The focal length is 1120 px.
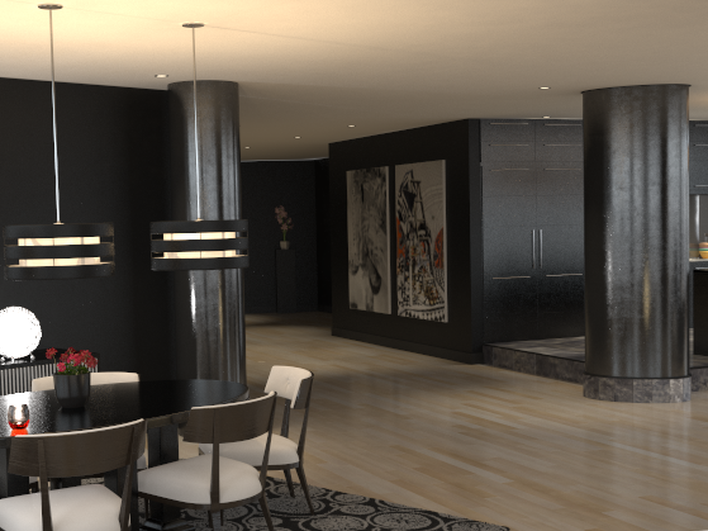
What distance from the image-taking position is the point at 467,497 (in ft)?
21.9

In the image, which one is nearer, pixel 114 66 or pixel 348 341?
pixel 114 66

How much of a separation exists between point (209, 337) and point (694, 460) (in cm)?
355

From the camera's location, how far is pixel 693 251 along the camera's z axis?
582 inches

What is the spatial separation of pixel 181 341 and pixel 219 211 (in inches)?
41.5

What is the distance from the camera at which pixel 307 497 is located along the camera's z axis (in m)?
6.22

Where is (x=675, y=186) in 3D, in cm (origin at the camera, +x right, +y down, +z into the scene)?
(274, -67, 985)

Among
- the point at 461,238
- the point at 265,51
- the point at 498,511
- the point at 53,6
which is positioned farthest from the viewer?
the point at 461,238

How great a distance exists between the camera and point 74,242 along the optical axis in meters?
5.25

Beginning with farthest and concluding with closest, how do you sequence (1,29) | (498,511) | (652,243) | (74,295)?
(652,243), (74,295), (498,511), (1,29)

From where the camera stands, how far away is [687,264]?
32.7 feet

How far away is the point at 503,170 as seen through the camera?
500 inches

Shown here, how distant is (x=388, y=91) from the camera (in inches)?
380

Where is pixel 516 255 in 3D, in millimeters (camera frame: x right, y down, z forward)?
(1818, -111, 12809)

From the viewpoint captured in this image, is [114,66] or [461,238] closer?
[114,66]

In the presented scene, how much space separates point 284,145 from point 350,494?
9896 millimetres

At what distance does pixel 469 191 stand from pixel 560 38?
18.2 feet

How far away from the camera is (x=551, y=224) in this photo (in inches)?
512

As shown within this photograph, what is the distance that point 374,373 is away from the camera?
39.5ft

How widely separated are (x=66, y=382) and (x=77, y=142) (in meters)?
3.35

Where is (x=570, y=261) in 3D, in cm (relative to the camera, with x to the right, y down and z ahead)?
(248, -4, 1313)

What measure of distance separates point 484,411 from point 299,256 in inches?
428

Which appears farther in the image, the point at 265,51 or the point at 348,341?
the point at 348,341
